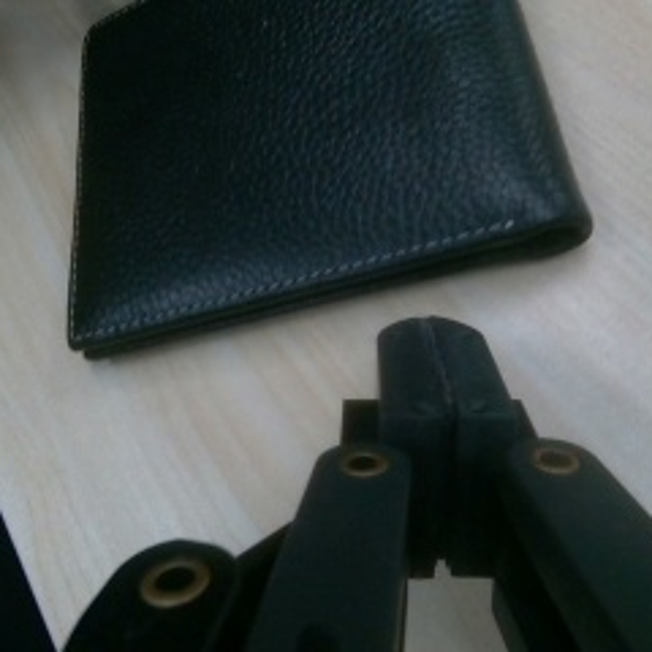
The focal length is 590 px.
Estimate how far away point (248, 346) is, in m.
0.135
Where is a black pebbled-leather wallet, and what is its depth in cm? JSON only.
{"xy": [321, 158], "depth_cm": 13.0}
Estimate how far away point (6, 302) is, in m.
0.157
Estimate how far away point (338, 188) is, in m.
0.127
